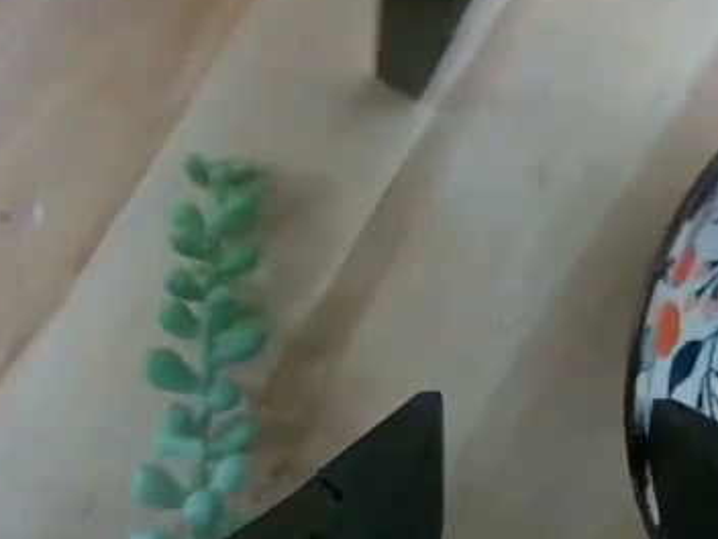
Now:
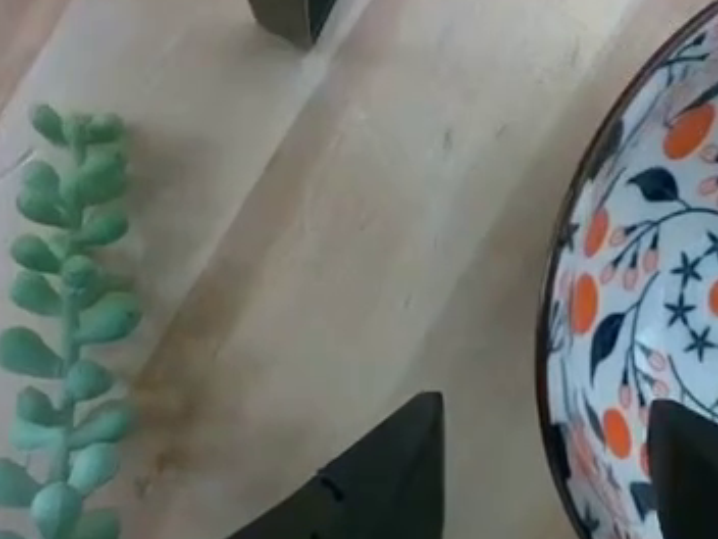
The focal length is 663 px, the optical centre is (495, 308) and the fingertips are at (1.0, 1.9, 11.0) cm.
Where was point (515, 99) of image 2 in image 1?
[603, 140]
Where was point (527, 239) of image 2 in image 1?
[615, 270]
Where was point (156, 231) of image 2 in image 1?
[281, 262]
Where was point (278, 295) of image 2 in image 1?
[386, 318]
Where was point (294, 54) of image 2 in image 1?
[406, 101]
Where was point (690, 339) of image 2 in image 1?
out of view
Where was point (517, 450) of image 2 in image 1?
[600, 463]
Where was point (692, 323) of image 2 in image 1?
out of view
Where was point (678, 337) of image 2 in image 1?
out of view
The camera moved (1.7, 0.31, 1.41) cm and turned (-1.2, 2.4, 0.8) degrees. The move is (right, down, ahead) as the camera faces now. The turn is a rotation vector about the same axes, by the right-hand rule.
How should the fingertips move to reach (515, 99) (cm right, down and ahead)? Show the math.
In image 1: (603, 140)
Lens distortion: small
Without the rotation = (603, 140) rotated by (1.2, -2.4, -0.8) degrees = (573, 125)
Shift in x = 573 − 515 = 58 px
Pixels from centre = 573 − 495 = 78 px
Depth = (focal length × move right − pixels from centre × move ahead) ÷ shift = (663 × 1.7 − 78 × 1.41) ÷ 58 = (1127.1 − 109.98) ÷ 58 = 1017.12 ÷ 58 = 17.5 cm
Right of the camera = (x − centre x) × depth ÷ focal length = (515 − 495) × 17.5 ÷ 663 = 0.5 cm
Down from the camera = (y − centre y) × depth ÷ focal length = (99 − 308) × 17.5 ÷ 663 = -5.5 cm
From the fingertips = (right, down, depth) − fingertips = (0.5, -5.5, 17.5) − (1.0, 1.9, 11.0) = (-0.5, -7.4, 6.5) cm
Between the fingers? no
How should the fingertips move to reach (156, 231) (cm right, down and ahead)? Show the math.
In image 1: (281, 262)
Lens distortion: small
Without the rotation = (281, 262) rotated by (1.2, -2.4, -0.8) degrees = (249, 250)
Shift in x = 249 − 156 = 93 px
Pixels from centre = 249 − 495 = -246 px
Depth = (focal length × move right − pixels from centre × move ahead) ÷ shift = (663 × 1.7 − (-246) × 1.41) ÷ 93 = (1127.1 − (-346.86)) ÷ 93 = 1473.96 ÷ 93 = 15.8 cm
Right of the camera = (x − centre x) × depth ÷ focal length = (156 − 495) × 15.8 ÷ 663 = -8.1 cm
Down from the camera = (y − centre y) × depth ÷ focal length = (231 − 308) × 15.8 ÷ 663 = -1.8 cm
From the fingertips = (right, down, depth) − fingertips = (-8.1, -1.8, 15.8) − (1.0, 1.9, 11.0) = (-9.1, -3.7, 4.8) cm
Between the fingers? no
